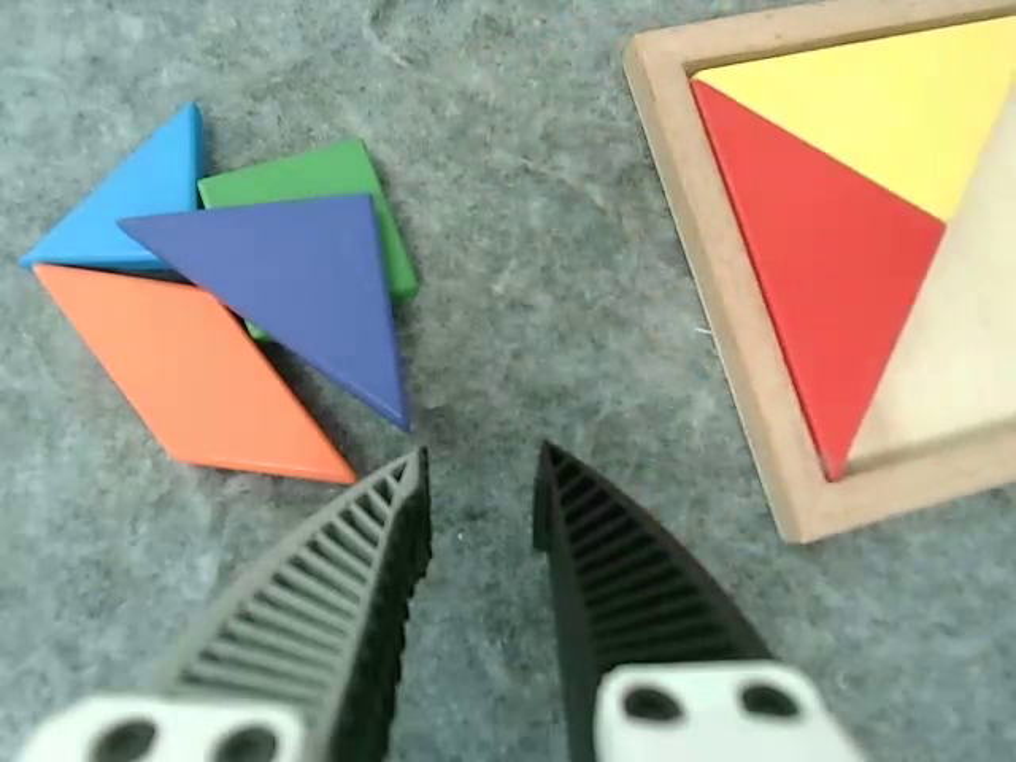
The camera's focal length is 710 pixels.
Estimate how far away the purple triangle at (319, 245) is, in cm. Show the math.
Physical size: about 3.1 cm
Endpoints: (262, 327), (354, 196)
Size in the image = sqrt((354 - 262)^2 + (327 - 196)^2) = 160 px
Distance from the camera = focal length * physical size / size in the image = 710 * 3.1 / 160 = 13.8 cm
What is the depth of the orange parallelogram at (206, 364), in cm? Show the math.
Physical size: about 2.4 cm
Endpoints: (139, 416), (245, 335)
Size in the image = sqrt((245 - 139)^2 + (416 - 335)^2) = 133 px
Distance from the camera = focal length * physical size / size in the image = 710 * 2.4 / 133 = 12.8 cm
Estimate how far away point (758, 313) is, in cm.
14.7
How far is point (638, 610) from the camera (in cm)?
9.2
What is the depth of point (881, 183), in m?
0.159
